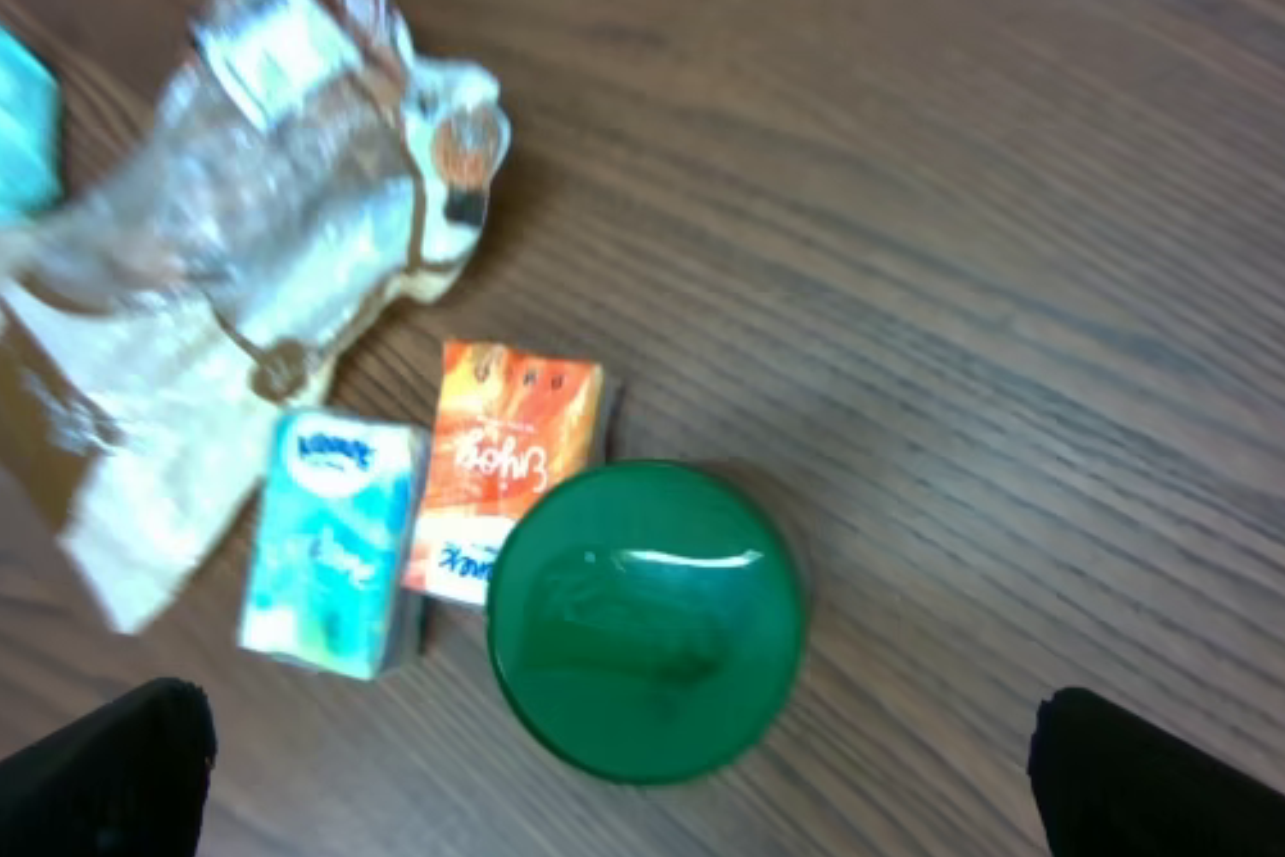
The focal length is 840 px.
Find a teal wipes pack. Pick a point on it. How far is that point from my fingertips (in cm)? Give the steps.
Where the fingertips would meet: at (637, 728), depth ~ 9.5 cm
Teal wipes pack: at (329, 617), depth ~ 24.3 cm
Forward = object depth - fingertip depth = 24.3 - 9.5 = 14.8 cm
Right of the fingertips ~ -9.0 cm
Down from the fingertips ~ 2.2 cm
Straight-line distance = sqrt(forward**2 + right**2 + down**2) = sqrt(14.8**2 + (-9.0)**2 + 2.2**2) = 17.5 cm
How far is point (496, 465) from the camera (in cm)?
23.9
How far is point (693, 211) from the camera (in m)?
0.261
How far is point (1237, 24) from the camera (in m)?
0.233
